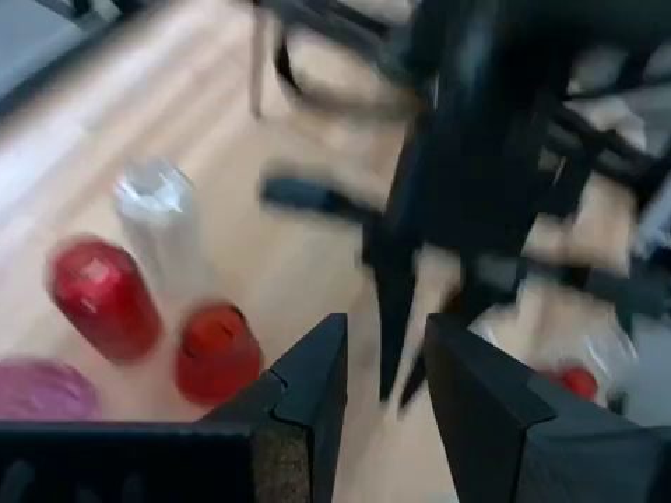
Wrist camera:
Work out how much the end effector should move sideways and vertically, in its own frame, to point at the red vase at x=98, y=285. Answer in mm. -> Move the gripper 160 mm left and 52 mm down.
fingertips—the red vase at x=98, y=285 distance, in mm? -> The red vase at x=98, y=285 is 222 mm away.
